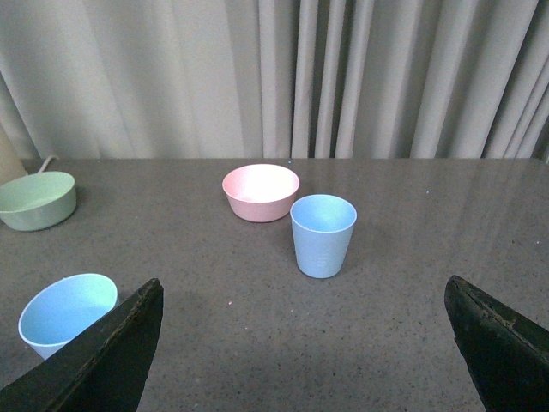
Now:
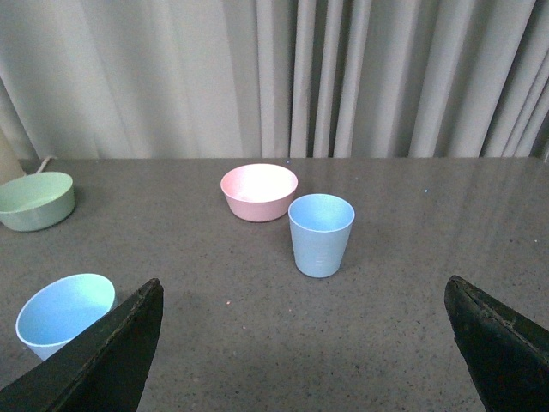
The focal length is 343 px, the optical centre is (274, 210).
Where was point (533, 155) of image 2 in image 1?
[534, 157]
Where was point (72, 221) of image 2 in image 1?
[74, 221]
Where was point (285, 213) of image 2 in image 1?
[286, 213]
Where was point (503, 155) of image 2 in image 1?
[504, 156]
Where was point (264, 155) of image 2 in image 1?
[266, 156]
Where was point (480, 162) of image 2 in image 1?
[482, 163]
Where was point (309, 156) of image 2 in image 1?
[310, 157]
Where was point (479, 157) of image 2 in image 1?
[480, 158]
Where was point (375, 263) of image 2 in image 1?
[377, 263]
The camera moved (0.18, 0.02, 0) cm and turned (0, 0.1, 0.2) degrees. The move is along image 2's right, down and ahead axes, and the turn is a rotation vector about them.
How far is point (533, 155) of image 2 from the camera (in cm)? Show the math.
Same point in image 1: (534, 157)
Lens distortion: small
Without the rotation = (534, 157) rotated by (0, -0.1, -0.2) degrees = (533, 156)
Parallax in y = 156 − 155 = 1 px, too small to triangulate
Depth ≈ 70.6 cm
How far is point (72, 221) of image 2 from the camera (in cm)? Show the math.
Same point in image 1: (74, 221)
Lens distortion: small
Without the rotation = (74, 221) rotated by (0, -0.1, -0.2) degrees = (73, 222)
Parallax in x = 73 − 72 = 1 px, too small to triangulate
Depth ≈ 53.3 cm
